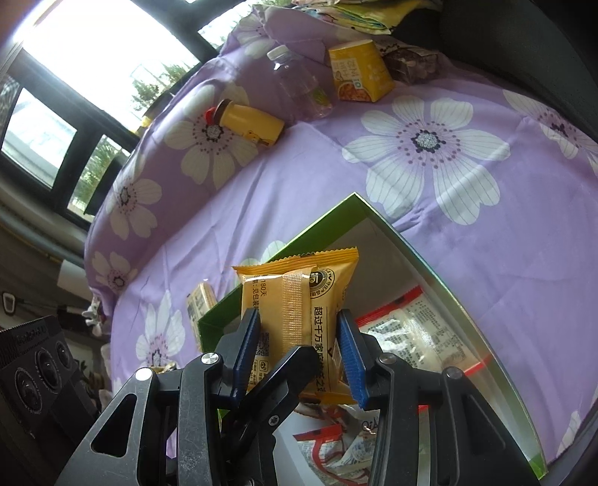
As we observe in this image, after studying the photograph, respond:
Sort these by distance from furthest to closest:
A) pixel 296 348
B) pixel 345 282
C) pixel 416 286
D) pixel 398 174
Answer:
pixel 398 174, pixel 416 286, pixel 345 282, pixel 296 348

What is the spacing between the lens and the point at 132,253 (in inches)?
22.65

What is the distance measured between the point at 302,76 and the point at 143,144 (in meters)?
0.431

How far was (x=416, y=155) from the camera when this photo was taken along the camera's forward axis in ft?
0.824

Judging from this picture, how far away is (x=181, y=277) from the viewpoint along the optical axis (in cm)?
41.2

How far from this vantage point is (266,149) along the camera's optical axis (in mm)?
428

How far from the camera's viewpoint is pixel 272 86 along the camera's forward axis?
1.224 feet

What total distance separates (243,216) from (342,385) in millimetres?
313

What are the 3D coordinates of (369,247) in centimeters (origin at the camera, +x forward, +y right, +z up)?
(22.9, 7.4, 0.8)

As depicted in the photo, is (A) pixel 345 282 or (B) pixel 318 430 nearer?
(A) pixel 345 282

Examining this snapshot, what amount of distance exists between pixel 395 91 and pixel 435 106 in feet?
0.328

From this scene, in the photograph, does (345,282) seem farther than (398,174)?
No

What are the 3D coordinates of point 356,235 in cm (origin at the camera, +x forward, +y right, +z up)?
(21.7, 5.7, 2.0)

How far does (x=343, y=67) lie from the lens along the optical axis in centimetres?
30.3

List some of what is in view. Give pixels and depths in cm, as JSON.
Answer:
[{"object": "orange snack packet", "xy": [299, 317], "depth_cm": 11.6}]

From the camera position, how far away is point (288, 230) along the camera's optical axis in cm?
30.5

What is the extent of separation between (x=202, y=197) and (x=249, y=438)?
0.523m

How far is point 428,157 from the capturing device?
24.1 cm
